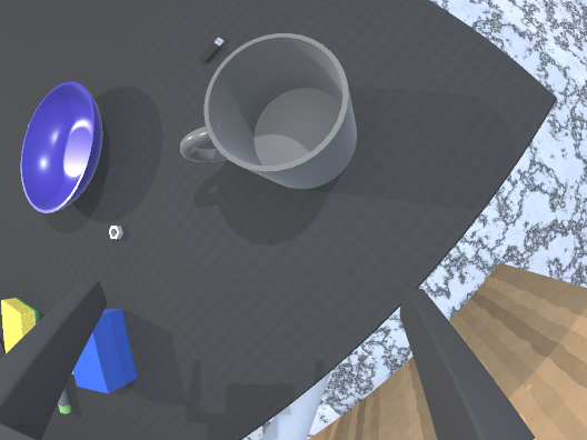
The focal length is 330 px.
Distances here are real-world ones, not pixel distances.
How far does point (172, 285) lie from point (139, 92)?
0.199 m

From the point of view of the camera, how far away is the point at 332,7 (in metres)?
0.248

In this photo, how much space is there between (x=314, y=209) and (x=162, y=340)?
0.189m

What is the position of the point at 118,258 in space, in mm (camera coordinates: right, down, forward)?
(-176, 40, 295)

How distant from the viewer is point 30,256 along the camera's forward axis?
13.30 inches

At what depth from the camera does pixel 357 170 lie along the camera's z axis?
0.794ft

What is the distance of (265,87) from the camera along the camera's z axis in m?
0.231

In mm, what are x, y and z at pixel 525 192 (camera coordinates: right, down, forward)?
(776, -85, 901)

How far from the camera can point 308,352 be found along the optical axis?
0.811 ft

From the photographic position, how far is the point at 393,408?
78.2 centimetres

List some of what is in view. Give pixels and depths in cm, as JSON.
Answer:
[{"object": "mug", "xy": [278, 112], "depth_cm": 25.4}, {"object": "nut", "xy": [113, 232], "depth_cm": 29.4}, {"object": "sponge", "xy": [17, 320], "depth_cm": 30.2}, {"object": "bowl", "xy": [61, 148], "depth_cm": 31.9}, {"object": "block", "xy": [107, 356], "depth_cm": 25.7}, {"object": "plug", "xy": [211, 50], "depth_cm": 26.8}]

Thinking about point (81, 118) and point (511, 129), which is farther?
point (81, 118)

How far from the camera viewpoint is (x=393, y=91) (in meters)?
0.236

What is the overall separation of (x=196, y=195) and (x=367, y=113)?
0.158m

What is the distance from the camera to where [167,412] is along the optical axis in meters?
0.279

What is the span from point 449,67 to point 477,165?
0.083 meters
